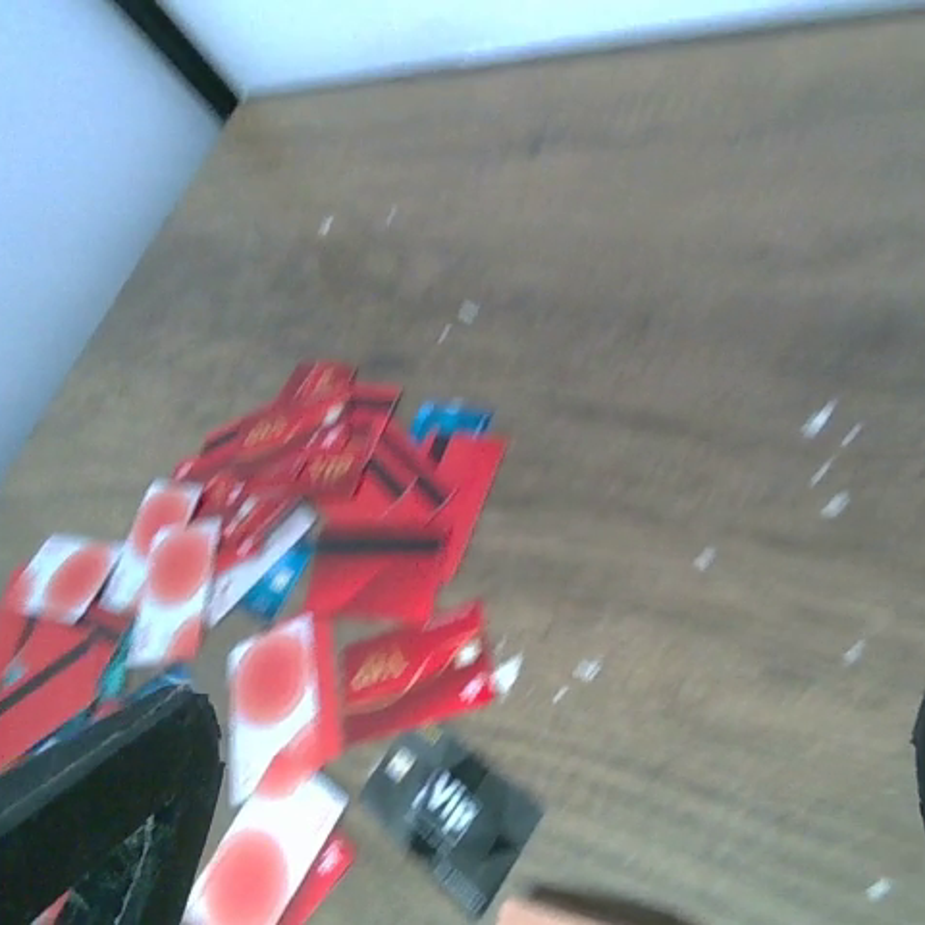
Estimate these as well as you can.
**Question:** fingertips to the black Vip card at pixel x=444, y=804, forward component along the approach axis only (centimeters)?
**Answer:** To be level with the black Vip card at pixel x=444, y=804, the gripper must still advance 17.4 cm.

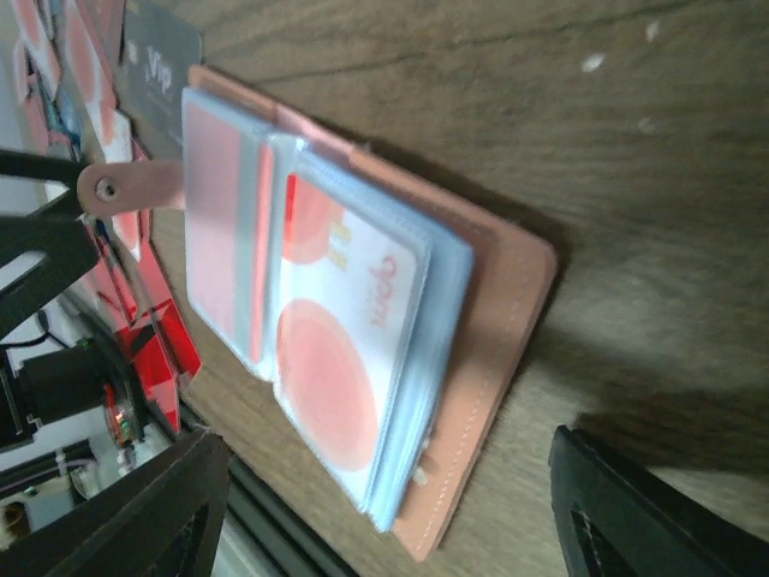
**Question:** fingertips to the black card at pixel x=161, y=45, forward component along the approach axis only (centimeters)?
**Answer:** To be level with the black card at pixel x=161, y=45, the gripper must still advance 15.2 cm.

